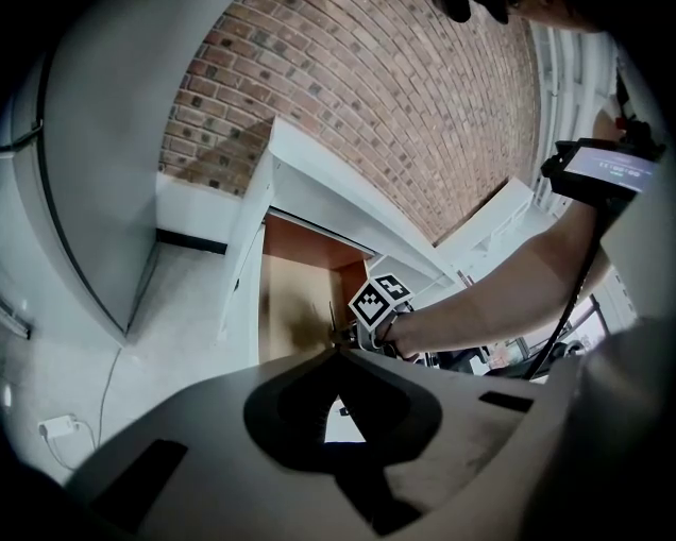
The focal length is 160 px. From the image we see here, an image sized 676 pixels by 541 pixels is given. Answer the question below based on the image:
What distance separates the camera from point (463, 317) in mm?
168

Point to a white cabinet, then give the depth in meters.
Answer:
(316, 190), 0.211 meters

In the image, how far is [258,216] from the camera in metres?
0.219

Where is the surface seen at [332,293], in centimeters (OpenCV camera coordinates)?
(-1.6, 6.6, 44.8)

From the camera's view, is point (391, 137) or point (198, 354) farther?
point (391, 137)

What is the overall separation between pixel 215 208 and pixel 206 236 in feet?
0.603

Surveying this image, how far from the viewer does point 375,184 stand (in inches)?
33.51

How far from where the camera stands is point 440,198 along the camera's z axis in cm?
108.7

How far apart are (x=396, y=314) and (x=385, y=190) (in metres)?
0.894

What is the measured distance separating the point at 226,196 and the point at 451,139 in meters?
1.290

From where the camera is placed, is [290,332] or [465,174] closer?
[290,332]

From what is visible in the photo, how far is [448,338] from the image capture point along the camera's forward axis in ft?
0.588

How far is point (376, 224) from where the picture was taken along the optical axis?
294 millimetres

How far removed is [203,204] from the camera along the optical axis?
58.8cm

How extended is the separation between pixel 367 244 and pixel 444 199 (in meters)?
1.213

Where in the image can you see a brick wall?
(402,95)

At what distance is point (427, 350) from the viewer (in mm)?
199

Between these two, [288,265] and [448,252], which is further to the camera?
[448,252]

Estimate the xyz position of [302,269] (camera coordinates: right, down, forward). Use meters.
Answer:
(-0.091, -0.003, 0.406)
